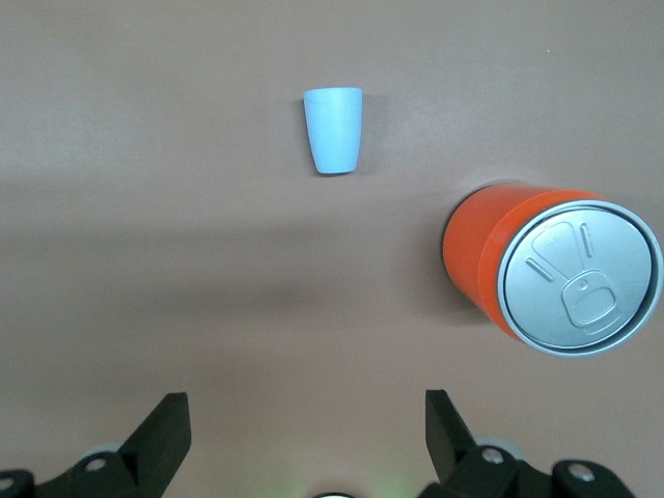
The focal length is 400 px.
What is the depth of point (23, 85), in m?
0.567
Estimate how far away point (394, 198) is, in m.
0.585
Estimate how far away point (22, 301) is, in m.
0.635
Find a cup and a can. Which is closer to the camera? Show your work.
Cup: pixel (334, 130), depth ≈ 50.6 cm
Can: pixel (549, 270), depth ≈ 39.5 cm
Depths: 39.5 < 50.6
Closer: can
